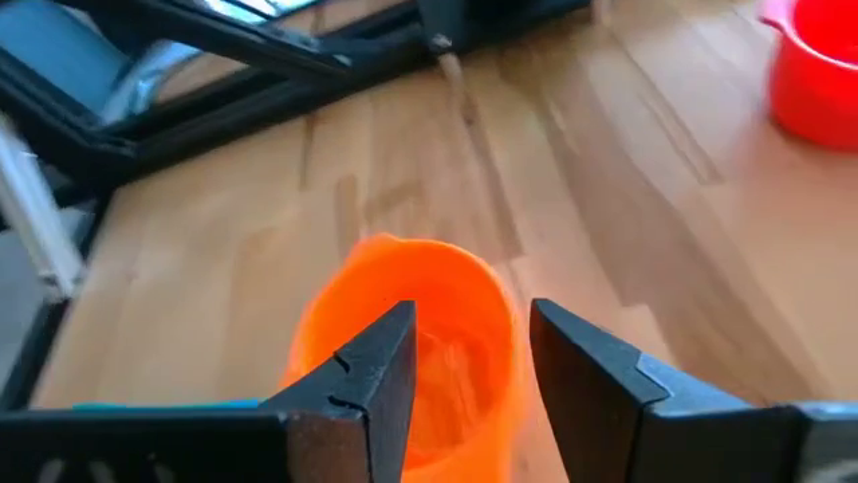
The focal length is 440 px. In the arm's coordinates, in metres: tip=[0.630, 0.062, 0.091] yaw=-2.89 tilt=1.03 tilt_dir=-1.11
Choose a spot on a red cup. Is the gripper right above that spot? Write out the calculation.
Red cup: at (814, 69)
Where the gripper would land: (534, 411)
Offset right in the image ≈ 0.134 m
Offset up in the image ≈ 0.110 m
Image right, in the arm's axes = (cos(yaw), sin(yaw)) = (cos(-2.89), sin(-2.89)) = (-0.969, -0.249)
Image up, in the arm's axes = (-sin(yaw), cos(yaw)) = (0.249, -0.969)
Move = offset right * image right + offset up * image up = 0.134 * (-0.969, -0.249) + 0.110 * (0.249, -0.969) = (-0.102, -0.140) m
Goal = tip + move = (0.630, 0.062) + (-0.102, -0.140) = (0.528, -0.078) m
Length of the move = sqrt((-0.102)^2 + (-0.140)^2) = 0.173 m
Lined up (within 0.02 m)? 0.173 >= 0.02, so no
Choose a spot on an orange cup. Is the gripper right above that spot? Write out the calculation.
Orange cup: at (421, 270)
Where the gripper would land: (534, 411)
Offset right in the image ≈ -0.032 m
Offset up in the image ≈ 0.047 m
Image right, in the arm's axes = (cos(yaw), sin(yaw)) = (cos(-2.89), sin(-2.89)) = (-0.969, -0.249)
Image up, in the arm's axes = (-sin(yaw), cos(yaw)) = (0.249, -0.969)
Move = offset right * image right + offset up * image up = -0.032 * (-0.969, -0.249) + 0.047 * (0.249, -0.969) = (0.043, -0.038) m
Goal = tip + move = (0.630, 0.062) + (0.043, -0.038) = (0.673, 0.024) m
Length of the move = sqrt(0.043^2 + (-0.038)^2) = 0.057 m
Lined up (within 0.02 m)? 0.057 >= 0.02, so no
